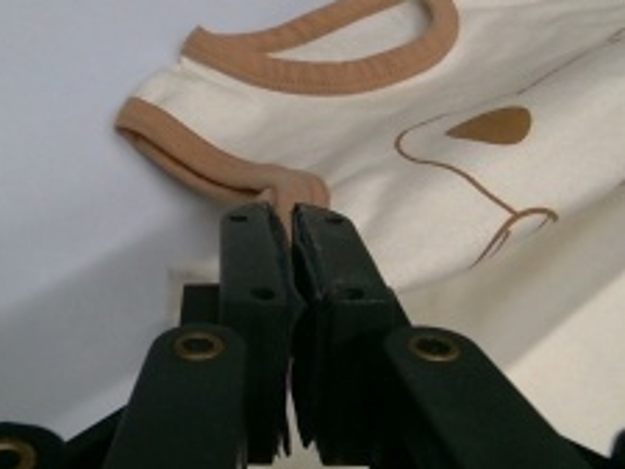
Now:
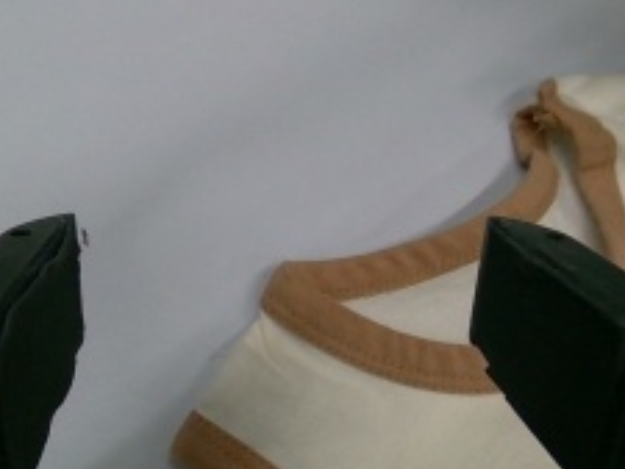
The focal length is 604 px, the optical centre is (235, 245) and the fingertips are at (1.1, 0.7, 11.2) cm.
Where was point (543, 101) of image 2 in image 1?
out of view
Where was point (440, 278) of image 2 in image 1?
[309, 47]
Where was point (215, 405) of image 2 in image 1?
[147, 96]
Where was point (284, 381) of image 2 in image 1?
[193, 86]
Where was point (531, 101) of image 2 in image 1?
out of view
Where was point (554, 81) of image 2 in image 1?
out of view
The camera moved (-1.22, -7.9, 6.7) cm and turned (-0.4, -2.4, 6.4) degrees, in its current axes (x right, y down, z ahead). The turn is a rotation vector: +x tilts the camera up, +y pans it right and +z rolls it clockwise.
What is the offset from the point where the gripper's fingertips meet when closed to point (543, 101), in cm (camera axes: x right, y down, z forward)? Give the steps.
Same point in image 1: out of view, so can't triangulate
Depth ≈ 19.4 cm
Right of the camera = (x − centre x) × depth ÷ focal length = (543 − 235) × 19.4 ÷ 604 = 9.9 cm
Down from the camera = (y − centre y) × depth ÷ focal length = (101 − 245) × 19.4 ÷ 604 = -4.6 cm
From the fingertips = (right, down, depth) − fingertips = (9.9, -4.6, 19.4) − (1.1, 0.7, 11.2) = (8.8, -5.3, 8.2) cm
Between the fingers? no
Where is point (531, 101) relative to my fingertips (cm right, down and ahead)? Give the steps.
Same point in image 1: out of view, so can't triangulate
Depth ≈ 20.7 cm
Right of the camera = (x − centre x) × depth ÷ focal length = (531 − 235) × 20.7 ÷ 604 = 10.1 cm
Down from the camera = (y − centre y) × depth ÷ focal length = (101 − 245) × 20.7 ÷ 604 = -4.9 cm
From the fingertips = (right, down, depth) − fingertips = (10.1, -4.9, 20.7) − (1.1, 0.7, 11.2) = (9.0, -5.6, 9.5) cm
Between the fingers? no
